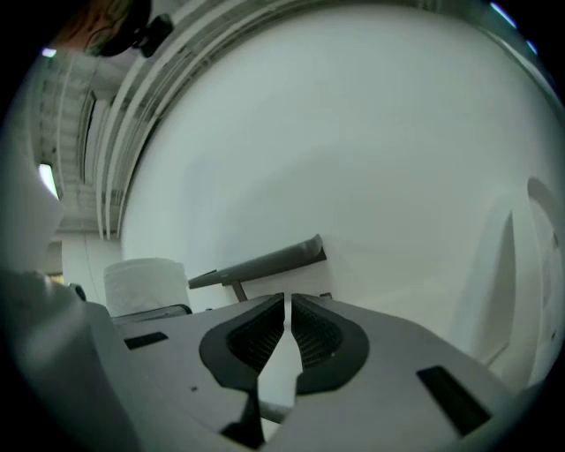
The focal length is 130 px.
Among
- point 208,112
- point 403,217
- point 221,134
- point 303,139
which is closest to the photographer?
point 403,217

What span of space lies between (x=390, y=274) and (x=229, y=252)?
352 mm

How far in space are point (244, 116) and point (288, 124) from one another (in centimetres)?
16.3

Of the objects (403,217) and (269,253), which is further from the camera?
(269,253)

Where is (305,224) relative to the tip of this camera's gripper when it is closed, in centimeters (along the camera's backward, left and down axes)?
(-14.3, -4.8, -5.7)

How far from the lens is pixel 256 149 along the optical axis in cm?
29.2

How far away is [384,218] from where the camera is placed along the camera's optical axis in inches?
7.76

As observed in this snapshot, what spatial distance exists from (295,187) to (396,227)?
200 millimetres

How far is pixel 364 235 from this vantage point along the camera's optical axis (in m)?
0.210

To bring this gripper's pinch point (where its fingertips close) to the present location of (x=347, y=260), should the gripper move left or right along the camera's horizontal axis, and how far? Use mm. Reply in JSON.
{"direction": "right", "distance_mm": 120}

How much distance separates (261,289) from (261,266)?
0.144 meters

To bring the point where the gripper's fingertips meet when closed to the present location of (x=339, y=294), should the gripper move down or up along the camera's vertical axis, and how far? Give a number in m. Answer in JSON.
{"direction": "down", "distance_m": 0.073}

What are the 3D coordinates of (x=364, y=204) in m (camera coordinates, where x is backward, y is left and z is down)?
(-0.210, -0.139, -0.039)

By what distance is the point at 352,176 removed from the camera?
0.710ft

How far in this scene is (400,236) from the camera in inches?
7.33

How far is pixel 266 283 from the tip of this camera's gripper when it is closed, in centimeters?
19.5

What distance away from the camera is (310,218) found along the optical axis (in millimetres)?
246

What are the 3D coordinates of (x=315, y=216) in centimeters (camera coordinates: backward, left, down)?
(-24.2, -5.8, -1.9)

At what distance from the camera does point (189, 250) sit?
0.402 metres

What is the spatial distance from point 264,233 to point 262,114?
0.315 metres

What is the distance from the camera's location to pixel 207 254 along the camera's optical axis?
1.185ft

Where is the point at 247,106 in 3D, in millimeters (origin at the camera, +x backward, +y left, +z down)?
(-315, 111, -366)

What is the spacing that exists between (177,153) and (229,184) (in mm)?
462

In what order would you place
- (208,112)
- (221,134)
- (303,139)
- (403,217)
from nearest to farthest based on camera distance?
(403,217)
(303,139)
(221,134)
(208,112)

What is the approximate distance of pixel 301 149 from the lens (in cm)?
25.1

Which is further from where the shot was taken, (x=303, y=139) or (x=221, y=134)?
(x=221, y=134)

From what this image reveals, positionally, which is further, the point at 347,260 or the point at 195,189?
the point at 195,189
